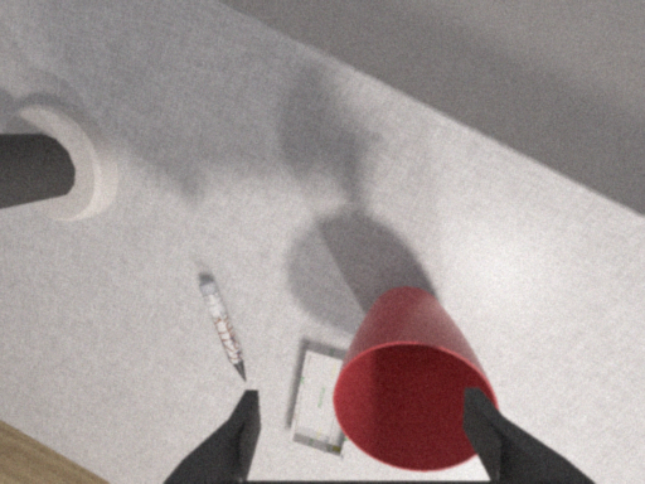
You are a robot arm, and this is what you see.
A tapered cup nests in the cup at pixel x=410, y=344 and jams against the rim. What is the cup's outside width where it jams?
3.2 in
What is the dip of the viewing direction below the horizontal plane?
68 degrees
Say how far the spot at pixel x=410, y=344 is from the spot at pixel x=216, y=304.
6.3 in
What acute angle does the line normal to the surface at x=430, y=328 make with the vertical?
85 degrees
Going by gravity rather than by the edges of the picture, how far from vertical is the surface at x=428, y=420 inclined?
8 degrees
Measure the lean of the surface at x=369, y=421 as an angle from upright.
6 degrees
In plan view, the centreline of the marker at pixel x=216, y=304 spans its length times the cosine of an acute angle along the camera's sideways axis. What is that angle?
74 degrees
